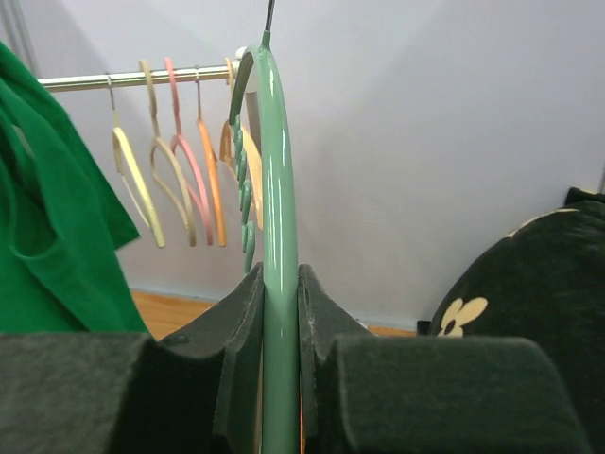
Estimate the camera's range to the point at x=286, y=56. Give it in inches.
~27.4 in
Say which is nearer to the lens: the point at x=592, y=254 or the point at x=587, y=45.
The point at x=592, y=254
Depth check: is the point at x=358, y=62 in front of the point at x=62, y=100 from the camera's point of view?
Yes
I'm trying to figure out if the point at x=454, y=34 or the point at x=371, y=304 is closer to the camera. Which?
The point at x=454, y=34
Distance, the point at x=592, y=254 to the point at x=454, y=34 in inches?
~15.8 in
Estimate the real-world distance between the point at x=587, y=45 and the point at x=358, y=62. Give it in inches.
~13.7 in
